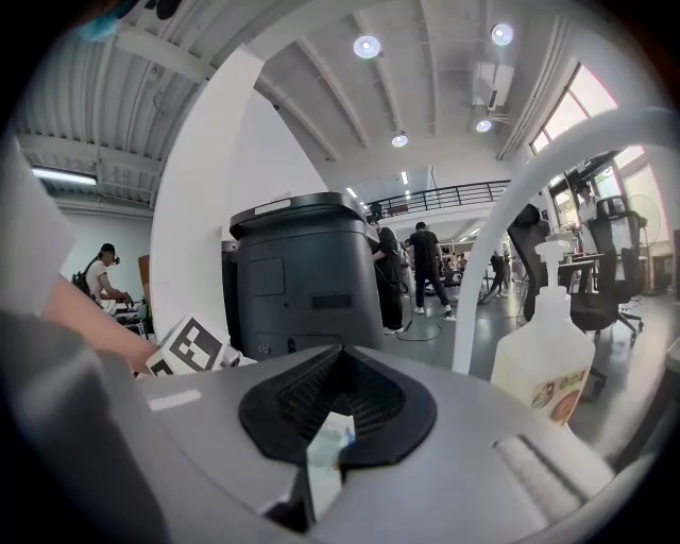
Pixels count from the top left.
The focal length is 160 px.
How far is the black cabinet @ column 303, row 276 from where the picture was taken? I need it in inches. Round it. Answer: The camera is separated from the black cabinet @ column 303, row 276 by 19 in.
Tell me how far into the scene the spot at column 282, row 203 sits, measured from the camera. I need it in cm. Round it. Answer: The spot at column 282, row 203 sits 44 cm from the camera.
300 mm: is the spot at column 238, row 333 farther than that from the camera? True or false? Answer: True
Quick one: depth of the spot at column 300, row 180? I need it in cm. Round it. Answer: In camera coordinates, the spot at column 300, row 180 has a depth of 237 cm.
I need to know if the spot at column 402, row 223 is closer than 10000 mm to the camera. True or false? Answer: True
